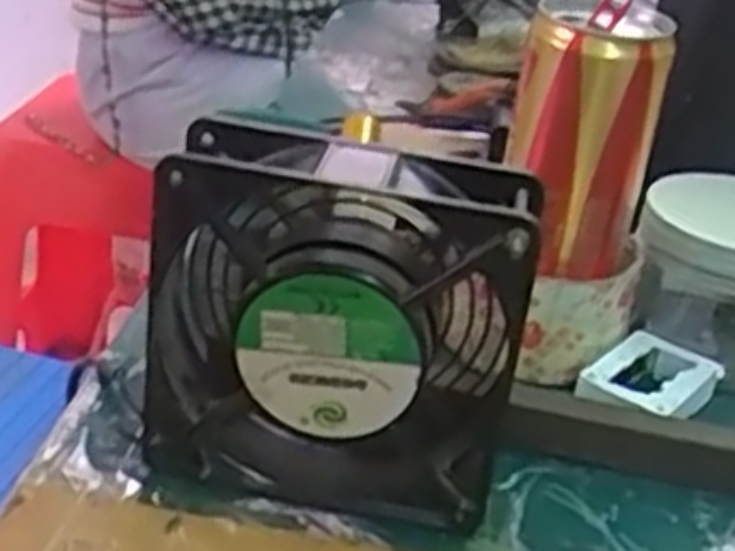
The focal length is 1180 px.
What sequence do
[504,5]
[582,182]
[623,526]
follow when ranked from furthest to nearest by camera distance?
[504,5]
[582,182]
[623,526]

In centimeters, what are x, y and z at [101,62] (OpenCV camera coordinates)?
(-28.4, -22.8, 125.6)

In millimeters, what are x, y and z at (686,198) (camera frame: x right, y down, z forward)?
(143, -35, 526)

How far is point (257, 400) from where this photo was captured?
0.390 metres

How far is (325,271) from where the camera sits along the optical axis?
0.364 m

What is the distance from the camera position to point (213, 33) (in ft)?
4.097

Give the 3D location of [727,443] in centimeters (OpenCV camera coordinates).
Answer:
(13.3, 6.2, 43.3)

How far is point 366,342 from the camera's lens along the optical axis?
14.67 inches

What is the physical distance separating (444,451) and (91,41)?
3.112 feet

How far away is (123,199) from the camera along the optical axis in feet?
4.434

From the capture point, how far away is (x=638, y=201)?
1.650 feet

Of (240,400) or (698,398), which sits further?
(698,398)

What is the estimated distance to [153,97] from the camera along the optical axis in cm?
129.1

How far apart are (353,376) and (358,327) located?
0.058 ft

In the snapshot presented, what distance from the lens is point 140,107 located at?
1.316 meters

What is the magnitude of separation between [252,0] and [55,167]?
0.327 m

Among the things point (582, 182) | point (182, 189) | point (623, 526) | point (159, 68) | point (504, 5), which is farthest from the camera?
point (159, 68)

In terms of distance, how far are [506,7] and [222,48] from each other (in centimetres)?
45.1

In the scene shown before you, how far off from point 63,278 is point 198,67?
1.687 feet

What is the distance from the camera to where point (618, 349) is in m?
0.483

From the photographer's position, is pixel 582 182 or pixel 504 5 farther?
pixel 504 5

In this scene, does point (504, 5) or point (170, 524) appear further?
point (504, 5)
